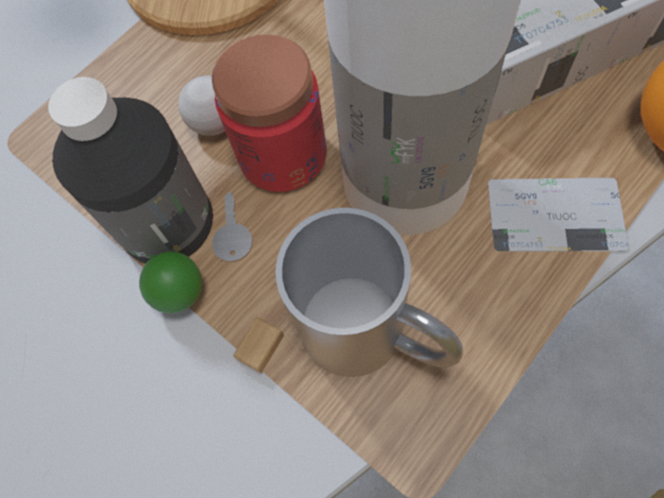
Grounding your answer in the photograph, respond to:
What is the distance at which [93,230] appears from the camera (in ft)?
1.44

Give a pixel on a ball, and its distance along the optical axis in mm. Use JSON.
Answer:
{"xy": [170, 283], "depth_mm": 377}

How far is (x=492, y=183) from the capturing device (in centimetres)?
43.0

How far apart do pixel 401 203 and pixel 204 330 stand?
15.3 cm

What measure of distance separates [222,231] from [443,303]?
0.518 ft

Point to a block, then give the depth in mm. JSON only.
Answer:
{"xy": [259, 345], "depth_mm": 383}

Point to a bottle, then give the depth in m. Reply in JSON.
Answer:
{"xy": [127, 171], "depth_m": 0.328}

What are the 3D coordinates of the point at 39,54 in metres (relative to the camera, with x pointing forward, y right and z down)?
(0.508, -0.245, -0.163)

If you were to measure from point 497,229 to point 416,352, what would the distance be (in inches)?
4.39

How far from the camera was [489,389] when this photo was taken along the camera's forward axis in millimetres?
377

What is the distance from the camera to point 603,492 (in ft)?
3.70

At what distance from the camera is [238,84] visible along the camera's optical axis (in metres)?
0.36

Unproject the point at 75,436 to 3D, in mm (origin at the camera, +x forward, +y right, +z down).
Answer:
(384, -161, 117)

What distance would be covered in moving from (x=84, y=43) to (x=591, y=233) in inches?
16.67

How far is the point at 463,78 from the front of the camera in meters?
0.27

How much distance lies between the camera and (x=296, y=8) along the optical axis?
0.51 metres

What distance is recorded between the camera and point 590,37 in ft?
1.34

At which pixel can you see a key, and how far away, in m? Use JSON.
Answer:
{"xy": [231, 236], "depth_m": 0.425}

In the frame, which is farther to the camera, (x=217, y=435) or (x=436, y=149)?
(x=217, y=435)

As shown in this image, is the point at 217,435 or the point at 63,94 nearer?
the point at 63,94
